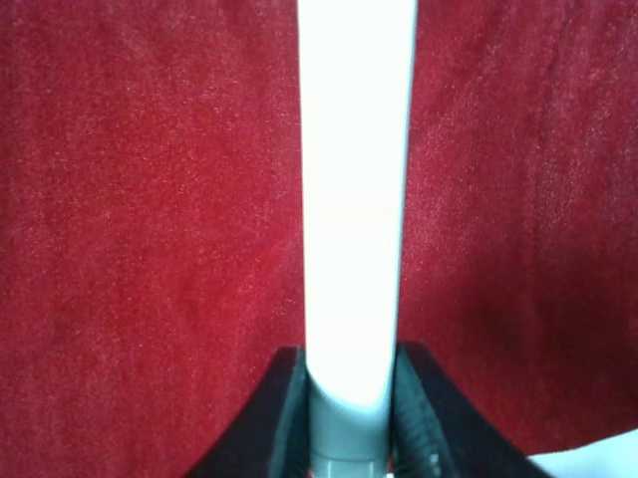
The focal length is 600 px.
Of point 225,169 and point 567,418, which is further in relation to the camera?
point 567,418

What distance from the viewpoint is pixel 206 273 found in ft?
0.977

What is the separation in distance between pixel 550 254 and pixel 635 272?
0.142 ft

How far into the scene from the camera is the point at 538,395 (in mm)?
314

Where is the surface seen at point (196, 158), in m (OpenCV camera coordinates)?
(-0.057, -0.036, 0.286)

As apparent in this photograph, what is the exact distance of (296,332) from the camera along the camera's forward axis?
0.998 feet

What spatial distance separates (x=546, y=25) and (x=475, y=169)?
0.071 m

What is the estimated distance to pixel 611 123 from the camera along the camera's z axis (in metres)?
0.287

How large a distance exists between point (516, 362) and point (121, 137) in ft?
0.733

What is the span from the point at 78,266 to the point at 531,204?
0.221m

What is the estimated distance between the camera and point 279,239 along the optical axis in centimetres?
29.5

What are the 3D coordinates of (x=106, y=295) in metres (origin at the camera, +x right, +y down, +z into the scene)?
(-0.104, 0.029, 0.299)

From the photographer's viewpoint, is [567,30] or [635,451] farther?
[635,451]

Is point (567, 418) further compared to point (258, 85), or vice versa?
point (567, 418)

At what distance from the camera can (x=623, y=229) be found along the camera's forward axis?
297mm

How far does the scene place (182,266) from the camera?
297 millimetres

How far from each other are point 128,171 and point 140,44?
0.058 metres

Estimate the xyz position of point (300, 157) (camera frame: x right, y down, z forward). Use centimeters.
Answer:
(-0.8, -3.7, 28.7)

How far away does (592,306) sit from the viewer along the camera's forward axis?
305 mm

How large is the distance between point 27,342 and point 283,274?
0.430 ft

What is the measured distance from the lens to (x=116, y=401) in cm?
31.0
